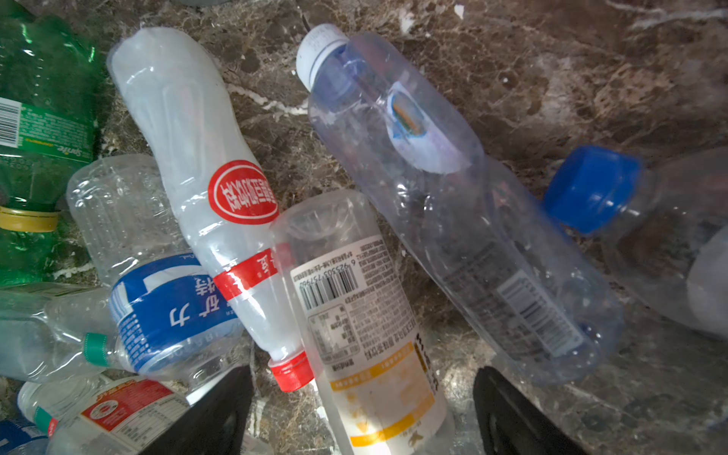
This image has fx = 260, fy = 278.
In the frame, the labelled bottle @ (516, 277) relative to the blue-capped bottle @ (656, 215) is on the left.
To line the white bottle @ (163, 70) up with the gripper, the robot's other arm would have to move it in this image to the right.
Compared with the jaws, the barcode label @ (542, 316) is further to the right in the image.
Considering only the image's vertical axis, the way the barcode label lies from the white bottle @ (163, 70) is down.
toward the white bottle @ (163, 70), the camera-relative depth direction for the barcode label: farther
